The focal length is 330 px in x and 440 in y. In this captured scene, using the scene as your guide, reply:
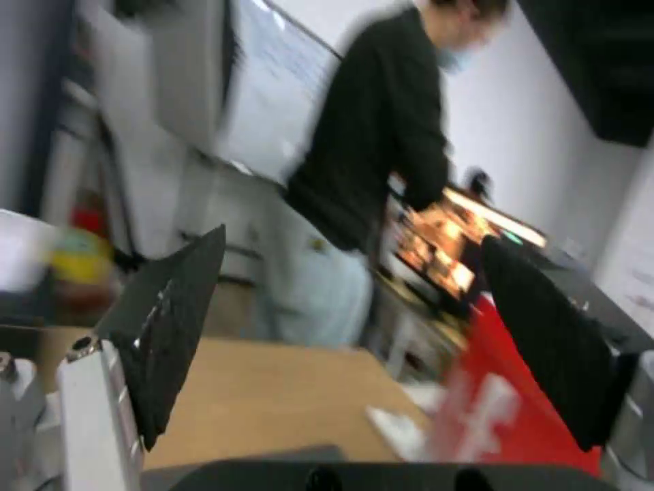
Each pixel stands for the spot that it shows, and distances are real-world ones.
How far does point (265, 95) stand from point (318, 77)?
48.3 centimetres

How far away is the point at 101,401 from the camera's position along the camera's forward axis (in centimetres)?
6.6

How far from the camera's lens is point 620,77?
422.3 cm

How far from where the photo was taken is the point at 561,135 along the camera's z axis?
4.439 metres

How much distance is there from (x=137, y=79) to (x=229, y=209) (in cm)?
99.2

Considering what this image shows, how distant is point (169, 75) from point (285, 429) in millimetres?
1379

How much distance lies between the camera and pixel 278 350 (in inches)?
28.83

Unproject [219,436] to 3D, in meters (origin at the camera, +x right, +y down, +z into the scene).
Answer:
(-0.150, 0.195, 0.463)

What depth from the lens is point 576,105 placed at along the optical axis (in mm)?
4410

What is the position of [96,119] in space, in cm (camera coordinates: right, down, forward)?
(-140.4, -59.6, 200.1)

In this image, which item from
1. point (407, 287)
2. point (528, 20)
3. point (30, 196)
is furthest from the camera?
point (528, 20)

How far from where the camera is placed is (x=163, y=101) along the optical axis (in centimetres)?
157.7

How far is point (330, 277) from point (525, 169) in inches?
163.03

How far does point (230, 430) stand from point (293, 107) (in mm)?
2585

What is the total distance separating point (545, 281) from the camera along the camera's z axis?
0.299ft

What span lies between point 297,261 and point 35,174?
662 millimetres

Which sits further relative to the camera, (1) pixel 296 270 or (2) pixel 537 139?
(2) pixel 537 139

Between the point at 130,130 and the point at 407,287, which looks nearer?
the point at 407,287

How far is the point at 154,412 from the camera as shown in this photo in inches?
3.31

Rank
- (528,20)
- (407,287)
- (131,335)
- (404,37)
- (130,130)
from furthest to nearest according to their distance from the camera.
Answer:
(528,20), (130,130), (407,287), (404,37), (131,335)

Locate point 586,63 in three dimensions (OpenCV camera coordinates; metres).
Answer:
(3.336, -1.803, 4.225)

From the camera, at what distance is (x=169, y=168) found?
245.1 cm

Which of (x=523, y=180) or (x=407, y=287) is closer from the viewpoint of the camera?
(x=407, y=287)
